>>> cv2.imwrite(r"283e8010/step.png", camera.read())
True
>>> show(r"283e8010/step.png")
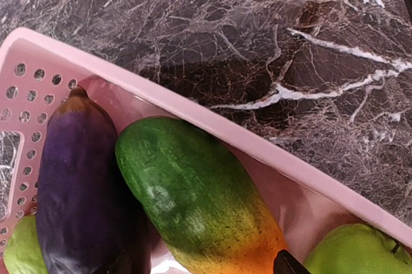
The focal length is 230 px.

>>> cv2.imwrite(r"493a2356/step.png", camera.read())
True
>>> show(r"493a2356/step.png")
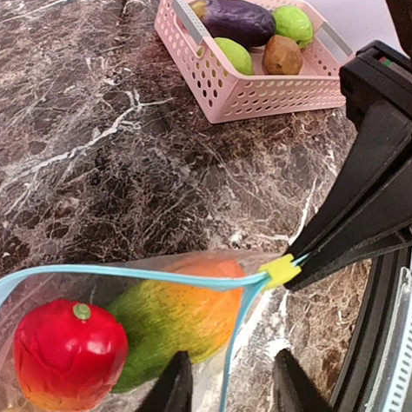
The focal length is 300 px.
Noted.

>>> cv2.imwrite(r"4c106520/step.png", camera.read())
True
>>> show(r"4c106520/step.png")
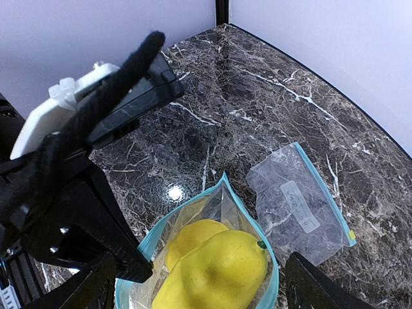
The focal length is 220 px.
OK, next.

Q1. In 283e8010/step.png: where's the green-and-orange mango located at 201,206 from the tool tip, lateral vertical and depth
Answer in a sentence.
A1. In the end effector's own frame, reaching the green-and-orange mango located at 201,206 takes a move of 0.0 centimeters left, 2.0 centimeters up and 1.6 centimeters forward.

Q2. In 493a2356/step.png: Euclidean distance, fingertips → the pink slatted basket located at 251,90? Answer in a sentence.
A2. From the end effector fingertips to the pink slatted basket located at 251,90 it is 25.6 centimeters.

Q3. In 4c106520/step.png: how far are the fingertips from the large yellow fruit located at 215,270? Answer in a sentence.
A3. From the fingertips, the distance to the large yellow fruit located at 215,270 comes to 3.6 centimeters.

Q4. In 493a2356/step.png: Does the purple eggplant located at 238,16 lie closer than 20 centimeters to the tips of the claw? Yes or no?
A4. no

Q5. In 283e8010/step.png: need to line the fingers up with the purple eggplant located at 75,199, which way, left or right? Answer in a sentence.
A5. To center on the purple eggplant located at 75,199, the arm must translate left.

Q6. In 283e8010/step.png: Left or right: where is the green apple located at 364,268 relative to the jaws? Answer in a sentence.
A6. To reach the green apple located at 364,268, the hand has to go right.

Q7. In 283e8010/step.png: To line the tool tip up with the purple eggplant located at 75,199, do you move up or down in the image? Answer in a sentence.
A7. To be aimed dead at the purple eggplant located at 75,199, I should move in my camera view up.

